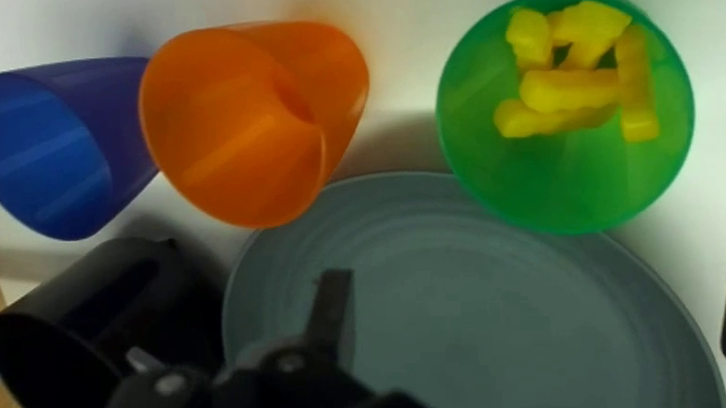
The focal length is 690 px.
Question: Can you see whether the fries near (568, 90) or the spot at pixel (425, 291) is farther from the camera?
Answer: I'd go with the spot at pixel (425, 291).

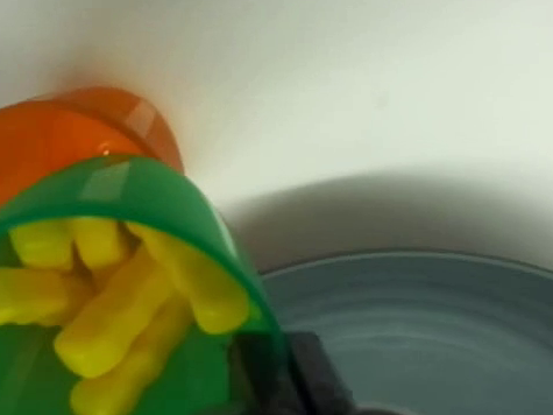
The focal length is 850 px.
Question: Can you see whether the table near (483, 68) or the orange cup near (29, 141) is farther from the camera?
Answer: I'd go with the table.

